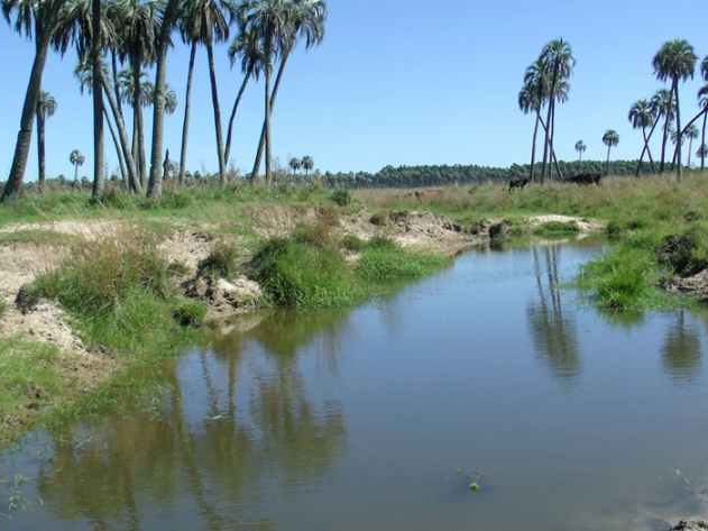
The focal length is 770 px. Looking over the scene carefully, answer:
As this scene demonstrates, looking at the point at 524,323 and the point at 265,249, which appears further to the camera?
the point at 265,249

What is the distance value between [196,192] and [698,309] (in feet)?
54.5

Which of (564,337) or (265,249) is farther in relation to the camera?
(265,249)

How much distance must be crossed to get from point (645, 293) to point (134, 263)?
9.24 meters

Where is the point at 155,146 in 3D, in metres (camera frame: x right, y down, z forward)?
(-6.23, -3.74, 24.22)

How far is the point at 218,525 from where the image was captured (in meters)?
5.65

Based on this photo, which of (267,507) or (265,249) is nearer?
(267,507)

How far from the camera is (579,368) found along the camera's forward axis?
9.62 metres

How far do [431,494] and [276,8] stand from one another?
112 ft

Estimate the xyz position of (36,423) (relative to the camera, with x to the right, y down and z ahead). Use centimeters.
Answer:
(-329, 164, 804)

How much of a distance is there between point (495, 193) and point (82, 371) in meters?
37.3

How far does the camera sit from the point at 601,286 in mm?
14778

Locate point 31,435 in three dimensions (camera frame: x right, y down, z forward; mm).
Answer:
(-3228, 1699, 7764)

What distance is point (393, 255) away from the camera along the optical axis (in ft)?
70.3

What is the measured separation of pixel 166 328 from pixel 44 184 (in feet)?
63.1

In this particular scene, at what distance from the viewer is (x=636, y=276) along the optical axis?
14.6 metres

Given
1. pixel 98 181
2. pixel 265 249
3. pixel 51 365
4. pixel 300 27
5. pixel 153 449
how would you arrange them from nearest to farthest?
pixel 153 449 < pixel 51 365 < pixel 265 249 < pixel 98 181 < pixel 300 27

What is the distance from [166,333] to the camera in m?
11.9

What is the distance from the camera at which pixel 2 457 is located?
23.5 ft

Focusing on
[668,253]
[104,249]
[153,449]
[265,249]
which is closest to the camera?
[153,449]

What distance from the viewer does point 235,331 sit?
12.9m

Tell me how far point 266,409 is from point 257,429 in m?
0.69

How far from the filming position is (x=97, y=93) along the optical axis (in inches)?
972
